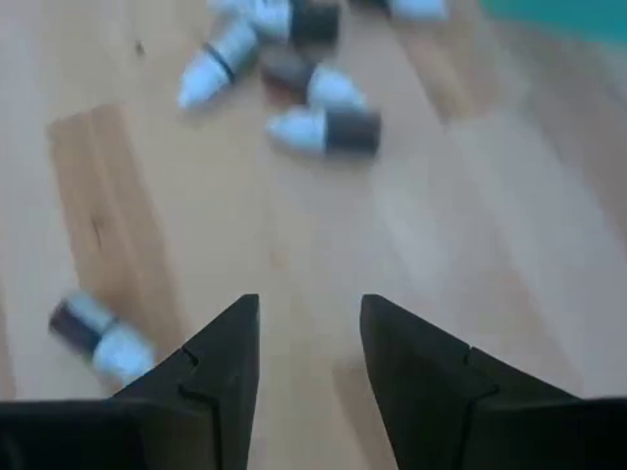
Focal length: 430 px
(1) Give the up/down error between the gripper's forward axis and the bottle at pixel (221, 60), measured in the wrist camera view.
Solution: Up 63mm.
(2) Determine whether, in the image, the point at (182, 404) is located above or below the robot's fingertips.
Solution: Below.
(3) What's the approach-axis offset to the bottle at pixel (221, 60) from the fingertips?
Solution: 112mm.
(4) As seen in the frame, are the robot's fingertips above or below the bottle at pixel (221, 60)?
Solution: Below.
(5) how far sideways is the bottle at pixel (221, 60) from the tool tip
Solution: Left 33mm.
